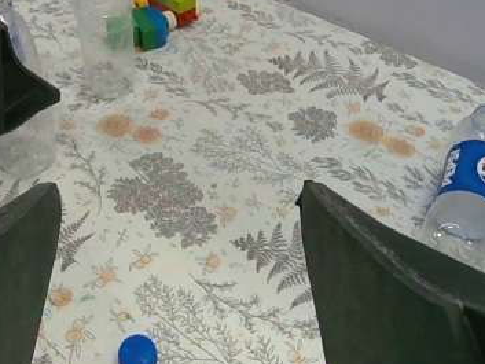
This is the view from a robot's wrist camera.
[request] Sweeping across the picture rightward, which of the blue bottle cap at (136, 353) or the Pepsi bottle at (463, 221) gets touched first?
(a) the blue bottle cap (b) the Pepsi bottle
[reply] (a)
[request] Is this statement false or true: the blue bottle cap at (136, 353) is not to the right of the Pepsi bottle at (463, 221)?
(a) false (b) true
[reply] (b)
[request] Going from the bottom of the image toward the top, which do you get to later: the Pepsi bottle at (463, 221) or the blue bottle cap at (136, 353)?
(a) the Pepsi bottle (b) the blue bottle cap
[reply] (a)
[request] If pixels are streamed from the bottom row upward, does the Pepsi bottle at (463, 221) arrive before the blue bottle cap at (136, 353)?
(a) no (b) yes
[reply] (a)
